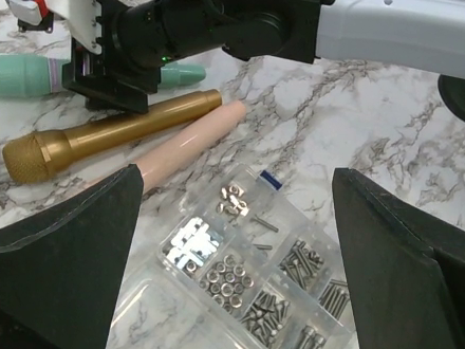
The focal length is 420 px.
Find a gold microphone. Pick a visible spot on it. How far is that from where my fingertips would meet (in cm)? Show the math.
Where the fingertips would meet: at (239, 180), depth ≈ 14.9 cm
Gold microphone: at (39, 154), depth ≈ 37.7 cm
Ahead = object depth - fingertip depth = 37.7 - 14.9 = 22.8 cm
Right of the fingertips ≈ -19.4 cm
Down from the fingertips ≈ 0.6 cm
Distance = √(ahead² + right² + down²) = √(22.8² + (-19.4)² + 0.6²) = 29.9 cm
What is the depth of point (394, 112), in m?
0.618
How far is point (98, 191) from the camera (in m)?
0.114
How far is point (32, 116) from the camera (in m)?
0.435
